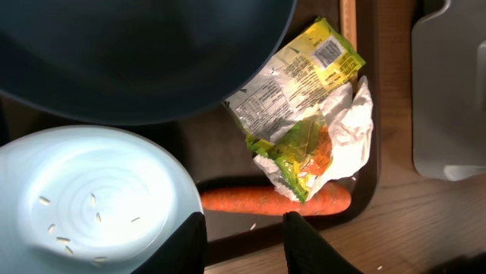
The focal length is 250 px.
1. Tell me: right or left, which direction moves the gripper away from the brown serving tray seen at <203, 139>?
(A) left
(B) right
B
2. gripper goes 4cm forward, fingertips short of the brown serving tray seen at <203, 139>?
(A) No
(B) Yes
B
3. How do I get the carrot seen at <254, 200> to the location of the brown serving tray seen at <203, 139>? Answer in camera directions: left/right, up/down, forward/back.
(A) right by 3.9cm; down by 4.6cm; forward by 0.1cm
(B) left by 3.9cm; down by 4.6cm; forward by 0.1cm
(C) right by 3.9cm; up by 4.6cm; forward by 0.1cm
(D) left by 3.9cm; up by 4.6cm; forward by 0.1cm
D
